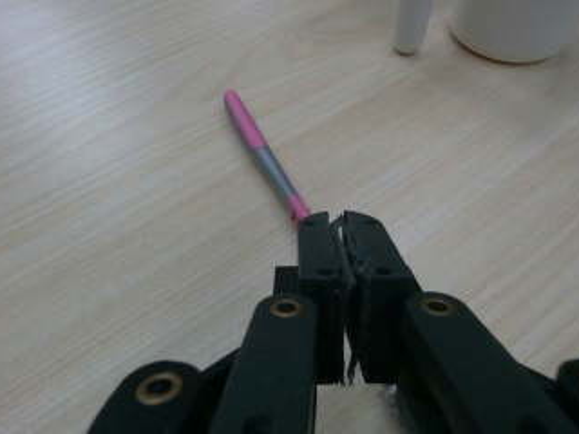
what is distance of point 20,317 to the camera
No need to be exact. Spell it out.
one hundred fifty millimetres
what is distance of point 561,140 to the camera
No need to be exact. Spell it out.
one hundred eighty-nine millimetres
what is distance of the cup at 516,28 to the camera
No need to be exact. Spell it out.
two hundred six millimetres
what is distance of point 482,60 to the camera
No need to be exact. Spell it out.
two hundred twenty-seven millimetres
